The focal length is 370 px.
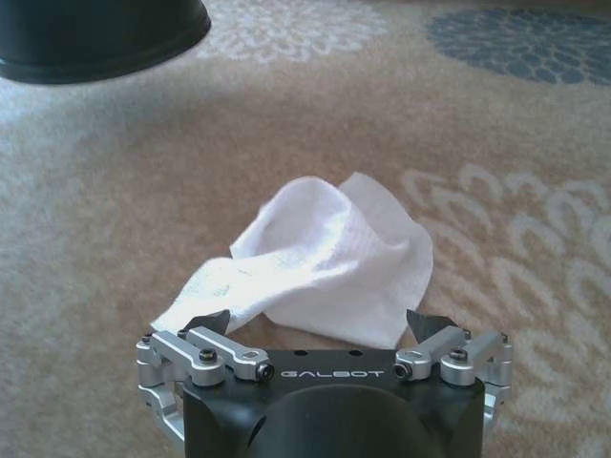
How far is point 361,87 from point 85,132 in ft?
1.092

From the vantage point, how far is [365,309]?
0.231 meters

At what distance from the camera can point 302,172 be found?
1.140ft

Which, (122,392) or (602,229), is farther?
(602,229)

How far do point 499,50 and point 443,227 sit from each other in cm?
44.7

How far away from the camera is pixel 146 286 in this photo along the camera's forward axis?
254 millimetres

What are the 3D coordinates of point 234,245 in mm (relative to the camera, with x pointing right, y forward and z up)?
(-46, 262, -10)

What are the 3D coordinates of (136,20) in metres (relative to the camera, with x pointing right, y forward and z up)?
(-0.144, 0.324, 0.185)

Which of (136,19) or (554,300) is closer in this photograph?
(554,300)

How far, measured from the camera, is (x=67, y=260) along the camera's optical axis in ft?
0.897

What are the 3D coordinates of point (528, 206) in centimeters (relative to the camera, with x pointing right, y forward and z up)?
(19.0, 30.9, 2.1)

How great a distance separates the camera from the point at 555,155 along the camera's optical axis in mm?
364

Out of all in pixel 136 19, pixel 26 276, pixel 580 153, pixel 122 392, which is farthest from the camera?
pixel 580 153

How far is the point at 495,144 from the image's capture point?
37.9 centimetres

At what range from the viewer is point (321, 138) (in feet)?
1.281

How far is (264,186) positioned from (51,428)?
8.80 inches

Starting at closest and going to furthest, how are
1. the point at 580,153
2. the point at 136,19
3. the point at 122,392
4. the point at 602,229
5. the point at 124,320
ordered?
the point at 122,392, the point at 124,320, the point at 602,229, the point at 136,19, the point at 580,153

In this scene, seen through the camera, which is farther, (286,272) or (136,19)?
(136,19)

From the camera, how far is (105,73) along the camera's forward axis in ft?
1.084

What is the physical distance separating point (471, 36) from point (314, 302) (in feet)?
2.009

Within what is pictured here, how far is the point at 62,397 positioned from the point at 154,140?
0.882ft

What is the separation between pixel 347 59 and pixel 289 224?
0.402 m

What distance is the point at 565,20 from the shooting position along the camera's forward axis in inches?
26.76
